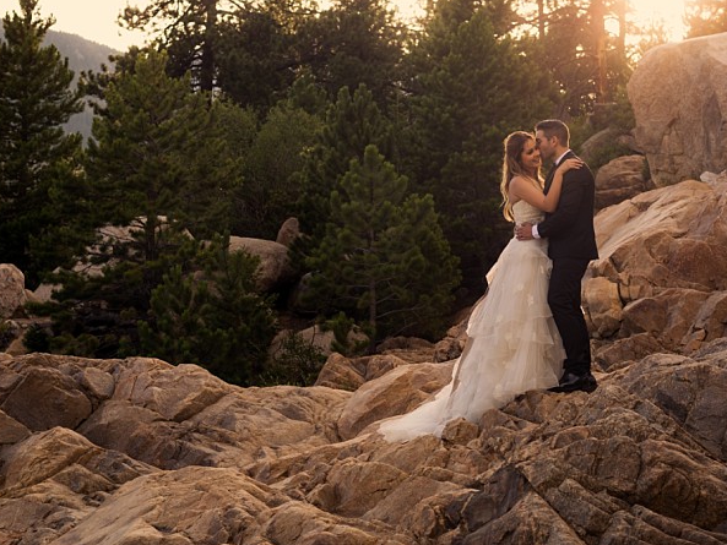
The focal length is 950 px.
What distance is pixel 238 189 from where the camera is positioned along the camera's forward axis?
31.6 meters

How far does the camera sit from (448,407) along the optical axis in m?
8.84

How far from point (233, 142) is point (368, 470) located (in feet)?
86.6

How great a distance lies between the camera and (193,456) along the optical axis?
31.2 ft

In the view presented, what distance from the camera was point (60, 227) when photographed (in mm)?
23763

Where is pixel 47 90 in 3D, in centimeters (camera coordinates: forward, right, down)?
(3137, -1048, -606)

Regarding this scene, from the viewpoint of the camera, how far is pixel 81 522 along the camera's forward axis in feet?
26.1

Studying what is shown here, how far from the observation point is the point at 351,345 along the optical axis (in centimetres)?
2182

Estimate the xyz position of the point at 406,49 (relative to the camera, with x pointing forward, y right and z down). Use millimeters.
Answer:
(40509, 1847, -9595)

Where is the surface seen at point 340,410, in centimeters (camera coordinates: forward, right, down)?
(1090, -27, 159)

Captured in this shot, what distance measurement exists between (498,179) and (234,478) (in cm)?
2022

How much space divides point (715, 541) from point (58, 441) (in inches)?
245

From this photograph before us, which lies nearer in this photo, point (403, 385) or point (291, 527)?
point (291, 527)

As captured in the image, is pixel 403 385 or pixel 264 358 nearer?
pixel 403 385

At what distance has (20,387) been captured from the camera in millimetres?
10180

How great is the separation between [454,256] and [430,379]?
13.8m

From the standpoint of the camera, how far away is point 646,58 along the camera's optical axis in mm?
19158

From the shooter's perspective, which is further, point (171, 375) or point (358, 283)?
point (358, 283)

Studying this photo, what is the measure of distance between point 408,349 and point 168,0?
23270 millimetres

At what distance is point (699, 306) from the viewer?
11.7 meters

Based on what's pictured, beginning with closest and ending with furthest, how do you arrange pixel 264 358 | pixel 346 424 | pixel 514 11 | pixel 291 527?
pixel 291 527 → pixel 346 424 → pixel 264 358 → pixel 514 11

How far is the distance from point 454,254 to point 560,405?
1960 centimetres

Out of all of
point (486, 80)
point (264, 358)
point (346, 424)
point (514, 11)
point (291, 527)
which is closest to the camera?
point (291, 527)
